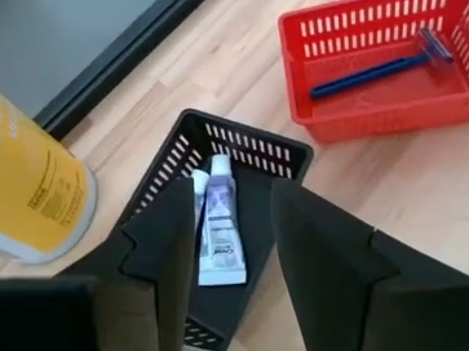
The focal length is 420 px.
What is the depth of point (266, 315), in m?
0.30
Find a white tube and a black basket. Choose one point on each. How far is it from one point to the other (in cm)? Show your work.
White tube: at (220, 230), depth ≈ 31.9 cm
Black basket: at (256, 209), depth ≈ 33.6 cm
Difference in the image plane ≈ 3.2 cm
Depth difference = 33.6 − 31.9 = 1.7 cm
Total distance = √(difference in the image plane² + depth difference²) = √(3.2² + 1.7²) = 3.6 cm
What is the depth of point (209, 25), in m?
0.46
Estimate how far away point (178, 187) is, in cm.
10.0
